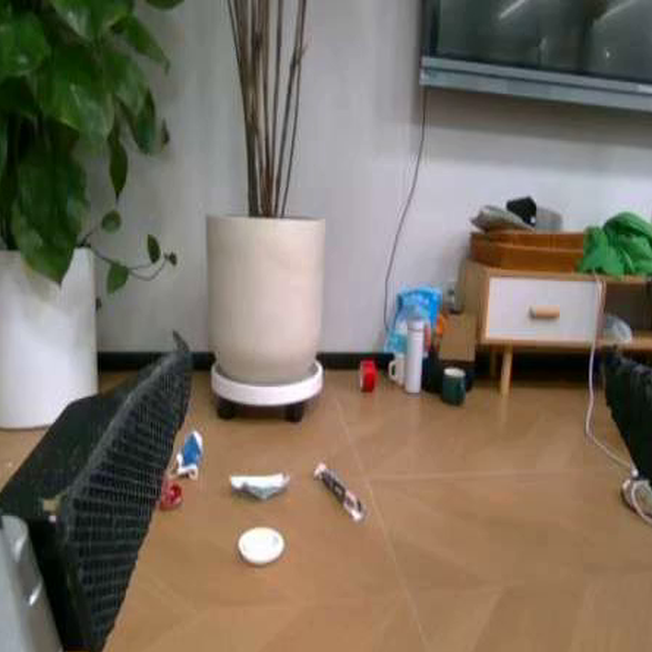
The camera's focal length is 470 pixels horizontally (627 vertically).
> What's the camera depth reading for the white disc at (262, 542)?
about 1012 mm
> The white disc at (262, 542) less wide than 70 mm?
no
